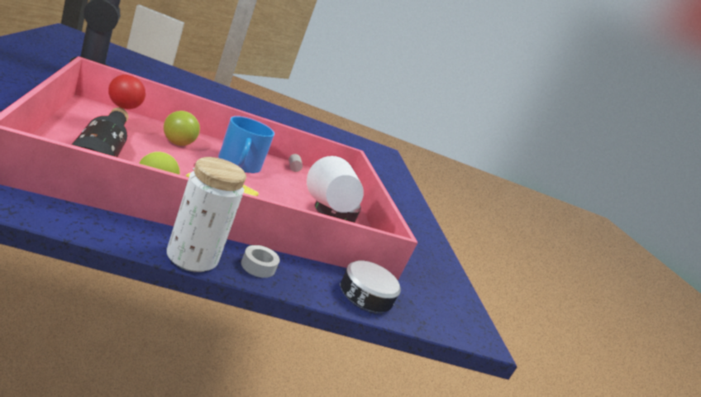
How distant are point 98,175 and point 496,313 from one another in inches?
96.40

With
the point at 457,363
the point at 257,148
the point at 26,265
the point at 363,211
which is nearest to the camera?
the point at 457,363

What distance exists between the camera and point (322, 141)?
1.108 m

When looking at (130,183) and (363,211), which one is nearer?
(130,183)

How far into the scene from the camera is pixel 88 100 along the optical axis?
0.966 m

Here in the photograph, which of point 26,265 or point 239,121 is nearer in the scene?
point 239,121

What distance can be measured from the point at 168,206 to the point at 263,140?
0.294m

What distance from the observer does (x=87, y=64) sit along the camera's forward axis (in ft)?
3.097

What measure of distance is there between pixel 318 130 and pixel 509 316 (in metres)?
1.834

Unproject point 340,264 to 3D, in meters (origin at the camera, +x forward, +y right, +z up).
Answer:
(0.787, -0.015, -0.104)

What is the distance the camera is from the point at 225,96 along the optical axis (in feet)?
4.500

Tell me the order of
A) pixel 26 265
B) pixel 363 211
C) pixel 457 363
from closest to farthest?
pixel 457 363 → pixel 363 211 → pixel 26 265

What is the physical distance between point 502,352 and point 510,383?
63.25 inches

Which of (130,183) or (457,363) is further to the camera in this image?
(457,363)

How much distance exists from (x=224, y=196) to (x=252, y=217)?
138mm

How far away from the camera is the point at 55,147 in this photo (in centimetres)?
62.2

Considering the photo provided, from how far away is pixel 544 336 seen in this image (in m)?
2.707

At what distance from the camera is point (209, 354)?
1633 millimetres

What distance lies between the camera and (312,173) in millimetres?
862

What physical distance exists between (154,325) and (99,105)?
92.4 centimetres

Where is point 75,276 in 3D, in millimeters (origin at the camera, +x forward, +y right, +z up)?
(1703, -937, -266)

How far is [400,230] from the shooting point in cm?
84.7

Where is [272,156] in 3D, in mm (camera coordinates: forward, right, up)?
(1093, -171, 91)
